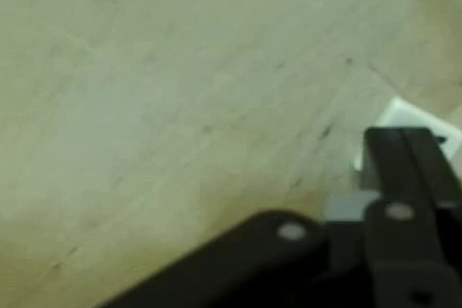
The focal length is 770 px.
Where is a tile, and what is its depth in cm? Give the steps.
Pixel: (427, 122)
Edge pixels: (384, 109), (461, 144)
Apparent span = √((461 − 384)² + (144 − 109)²) = 85 px
True span ≈ 2.0 cm
Depth = focal length × true span / apparent span = 770 × 2.0 / 85 = 18.1 cm
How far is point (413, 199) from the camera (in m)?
0.13
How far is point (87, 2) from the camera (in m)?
0.16
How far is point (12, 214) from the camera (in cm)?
17.5
